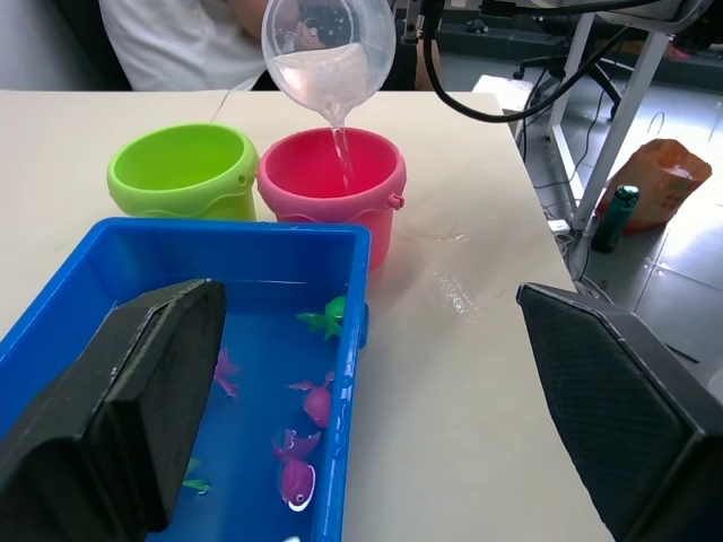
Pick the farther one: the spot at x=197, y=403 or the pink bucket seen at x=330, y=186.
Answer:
pink bucket seen at x=330, y=186
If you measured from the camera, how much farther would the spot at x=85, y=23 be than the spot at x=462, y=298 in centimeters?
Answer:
51.8
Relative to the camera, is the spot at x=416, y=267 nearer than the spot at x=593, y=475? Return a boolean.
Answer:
False
